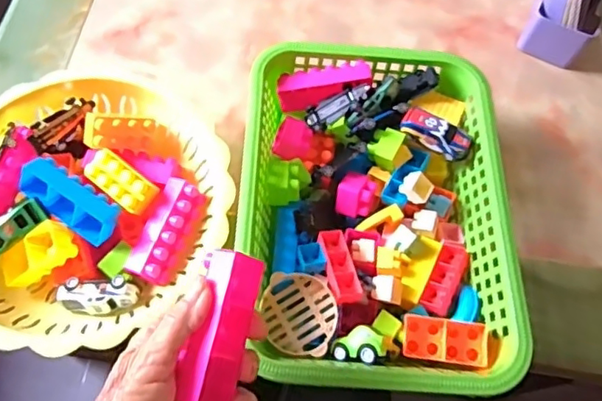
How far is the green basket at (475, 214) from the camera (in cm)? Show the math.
Edges: (382, 47), (382, 390)
True size ≈ 30.6 cm
Size in pixels = 390 - 47 = 343 px
Focal length ≈ 570 px
Distance = focal length · true size / size in pixels = 570 · 30.6 / 343 = 50.9 cm
